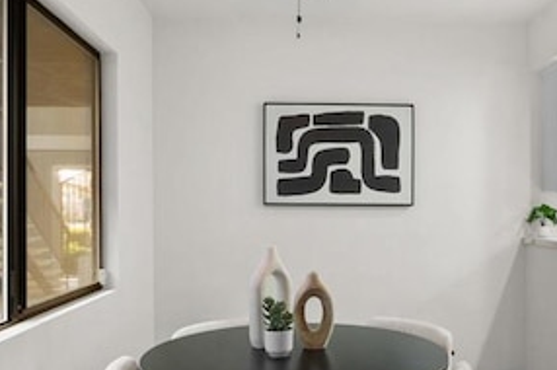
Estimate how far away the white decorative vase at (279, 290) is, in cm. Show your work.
Edge pixels: (272, 246), (262, 349)
Real size ≈ 37.7 cm
Size in pixels = √((272 − 262)² + (349 − 246)²) = 103 px
Focal length ≈ 630 px
Depth = focal length × real size ÷ size in pixels = 630 × 37.7 ÷ 103 = 230.6 cm
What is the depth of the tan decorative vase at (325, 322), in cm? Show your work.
Edge pixels: (310, 272), (320, 350)
Real size ≈ 28.3 cm
Size in pixels = √((320 − 310)² + (350 − 272)²) = 79 px
Depth = focal length × real size ÷ size in pixels = 630 × 28.3 ÷ 79 = 225.7 cm
